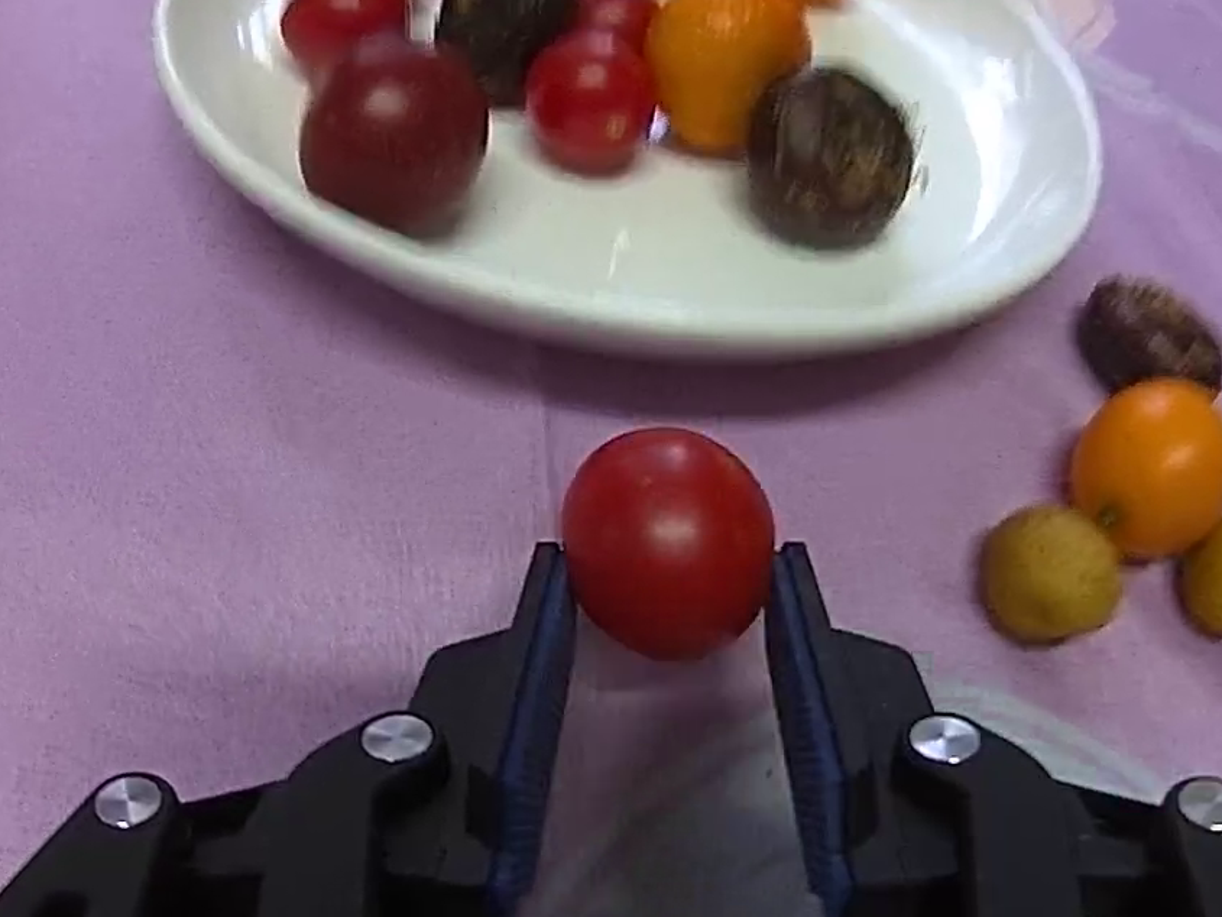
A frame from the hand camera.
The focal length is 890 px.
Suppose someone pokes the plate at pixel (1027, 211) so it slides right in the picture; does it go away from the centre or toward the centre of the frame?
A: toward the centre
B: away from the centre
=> B
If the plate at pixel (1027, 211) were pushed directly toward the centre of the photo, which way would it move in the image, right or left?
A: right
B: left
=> B
